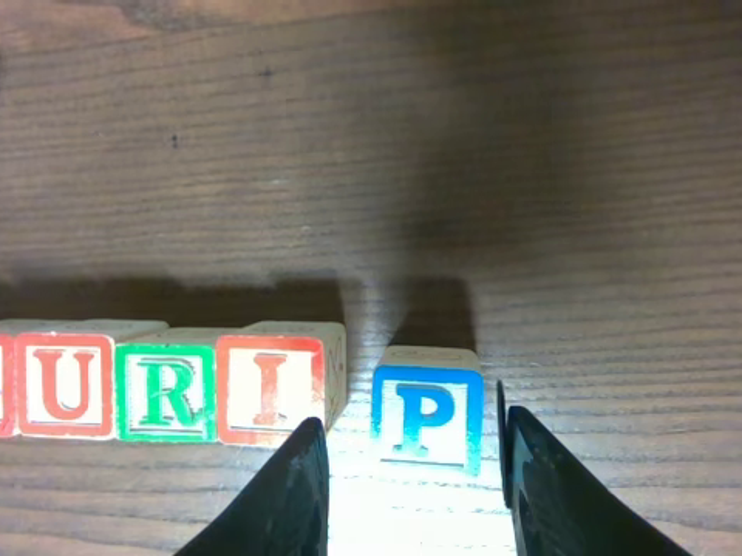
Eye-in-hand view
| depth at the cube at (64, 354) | 141mm. |
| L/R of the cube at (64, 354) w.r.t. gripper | Left. |
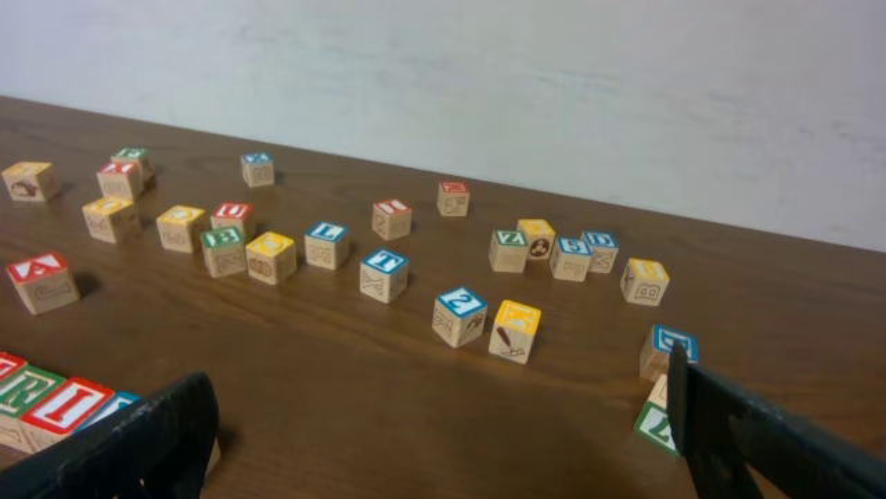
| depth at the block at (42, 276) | 315mm. |
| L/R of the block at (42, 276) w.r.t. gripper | Left. |
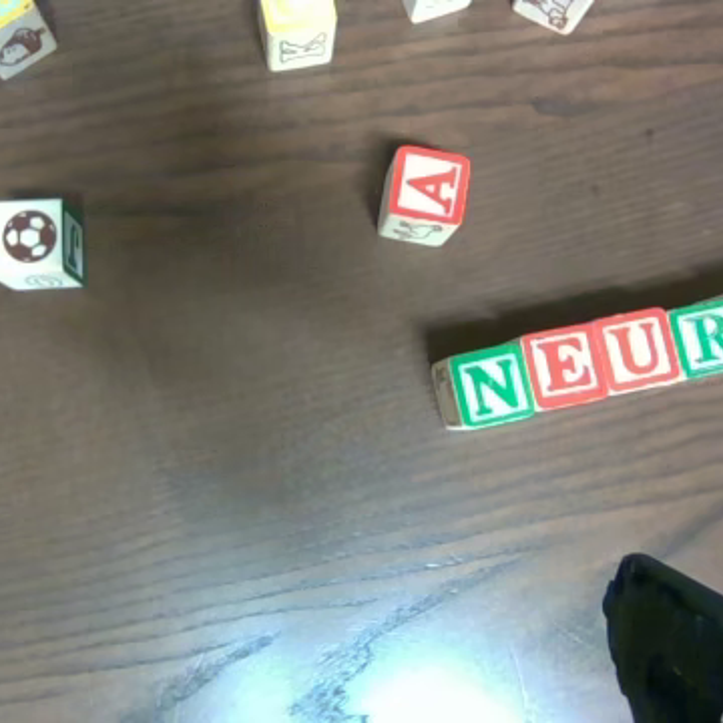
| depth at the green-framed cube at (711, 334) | 257mm. |
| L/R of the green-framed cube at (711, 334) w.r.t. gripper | Right. |
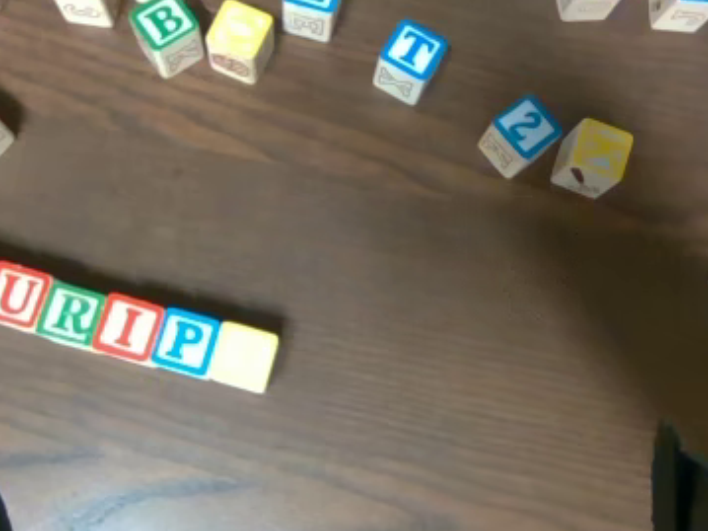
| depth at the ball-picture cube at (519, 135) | 354mm. |
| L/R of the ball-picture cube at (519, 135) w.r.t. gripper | Right. |
